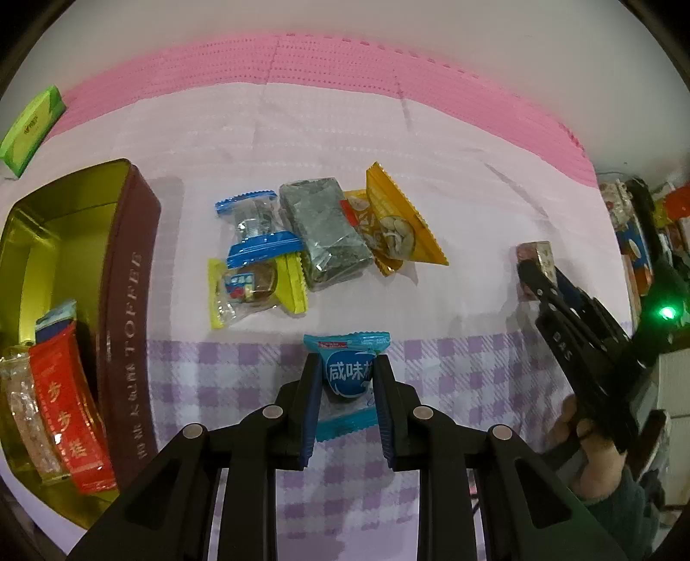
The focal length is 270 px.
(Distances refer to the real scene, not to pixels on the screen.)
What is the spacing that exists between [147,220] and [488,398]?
10.55 inches

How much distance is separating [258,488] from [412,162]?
231mm

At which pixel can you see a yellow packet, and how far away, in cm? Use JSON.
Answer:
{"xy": [401, 215], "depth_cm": 13.7}

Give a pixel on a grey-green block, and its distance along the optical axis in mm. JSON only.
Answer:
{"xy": [323, 229], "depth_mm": 143}

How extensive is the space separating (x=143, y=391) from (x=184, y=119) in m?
0.223

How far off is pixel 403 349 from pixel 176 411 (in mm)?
147

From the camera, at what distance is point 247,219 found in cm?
13.8

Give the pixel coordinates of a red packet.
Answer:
(69, 409)

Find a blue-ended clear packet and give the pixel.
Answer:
[255,224]

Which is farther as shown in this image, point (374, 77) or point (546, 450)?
point (374, 77)

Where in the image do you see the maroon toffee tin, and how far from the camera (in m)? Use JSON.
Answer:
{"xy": [129, 302], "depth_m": 0.112}

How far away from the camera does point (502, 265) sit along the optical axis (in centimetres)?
19.6

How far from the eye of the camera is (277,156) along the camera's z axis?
0.176 meters

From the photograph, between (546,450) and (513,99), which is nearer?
(546,450)

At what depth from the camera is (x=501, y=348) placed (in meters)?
0.178

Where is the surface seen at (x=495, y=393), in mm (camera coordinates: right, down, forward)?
(113, 77, 168)

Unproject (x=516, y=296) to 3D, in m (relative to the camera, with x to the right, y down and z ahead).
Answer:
(0.145, 0.003, 0.193)

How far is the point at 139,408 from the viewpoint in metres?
0.107

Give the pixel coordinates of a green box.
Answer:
(32, 125)

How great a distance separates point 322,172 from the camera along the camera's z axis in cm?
18.0

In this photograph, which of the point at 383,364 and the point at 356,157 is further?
the point at 356,157

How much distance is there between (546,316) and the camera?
0.143 meters

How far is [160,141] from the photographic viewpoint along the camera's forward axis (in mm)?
160
